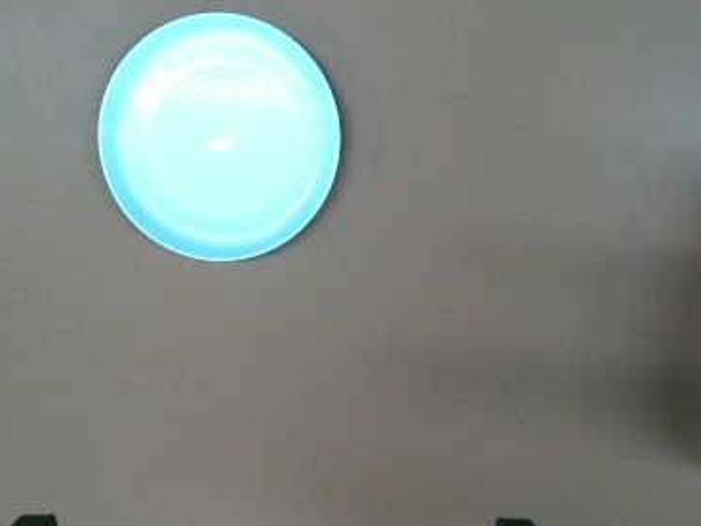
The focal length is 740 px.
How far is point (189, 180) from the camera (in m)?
0.58
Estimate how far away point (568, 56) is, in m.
0.55
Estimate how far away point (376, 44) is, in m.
0.56
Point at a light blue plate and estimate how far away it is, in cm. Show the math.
Location: (221, 134)
Edge pixels: (219, 14), (219, 260)
Apparent size = 260 - 14 = 246 px
Physical size ≈ 18.4 cm
Depth = focal length · physical size / apparent size = 740 · 18.4 / 246 = 55.3 cm
